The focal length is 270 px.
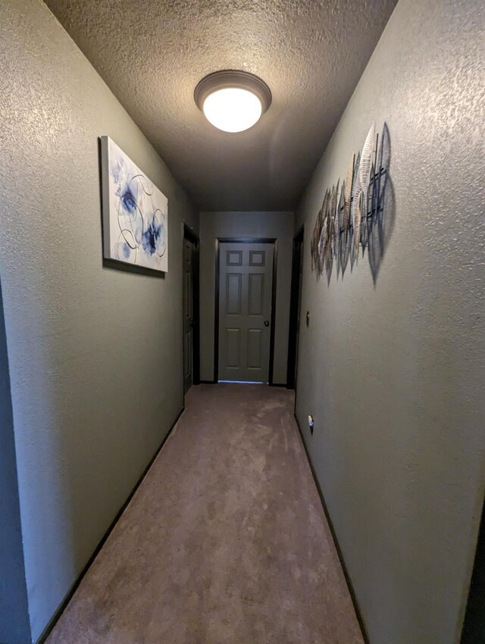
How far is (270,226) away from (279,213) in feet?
0.66

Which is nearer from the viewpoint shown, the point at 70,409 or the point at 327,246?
the point at 70,409

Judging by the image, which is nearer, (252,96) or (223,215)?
(252,96)

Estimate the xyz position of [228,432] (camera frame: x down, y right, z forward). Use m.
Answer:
(1.06, -0.13, 2.55)

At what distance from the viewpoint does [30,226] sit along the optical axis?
3.02 feet

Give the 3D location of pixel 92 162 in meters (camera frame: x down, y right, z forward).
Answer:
(-0.74, -0.70, 1.24)

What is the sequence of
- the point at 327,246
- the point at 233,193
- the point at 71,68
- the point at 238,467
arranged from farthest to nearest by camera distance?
the point at 233,193
the point at 238,467
the point at 327,246
the point at 71,68

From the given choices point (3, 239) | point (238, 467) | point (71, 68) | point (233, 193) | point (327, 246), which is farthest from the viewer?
point (233, 193)

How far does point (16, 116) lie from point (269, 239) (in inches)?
116

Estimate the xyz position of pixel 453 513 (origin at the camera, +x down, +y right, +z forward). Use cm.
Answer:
(44, 48, 61)

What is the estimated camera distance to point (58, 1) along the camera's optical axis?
3.07 feet

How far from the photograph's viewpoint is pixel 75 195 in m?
1.14

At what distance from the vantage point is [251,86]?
4.19 ft

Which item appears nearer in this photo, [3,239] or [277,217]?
[3,239]

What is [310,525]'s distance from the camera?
5.13 ft

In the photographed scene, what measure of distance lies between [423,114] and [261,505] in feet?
6.64

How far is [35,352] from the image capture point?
96 centimetres

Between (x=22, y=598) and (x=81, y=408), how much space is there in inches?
25.5

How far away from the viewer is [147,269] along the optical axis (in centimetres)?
188

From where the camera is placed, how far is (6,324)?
84 cm

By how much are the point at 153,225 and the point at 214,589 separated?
2053 millimetres

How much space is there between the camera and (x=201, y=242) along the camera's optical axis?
3.63m

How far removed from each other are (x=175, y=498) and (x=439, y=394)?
1.71 meters
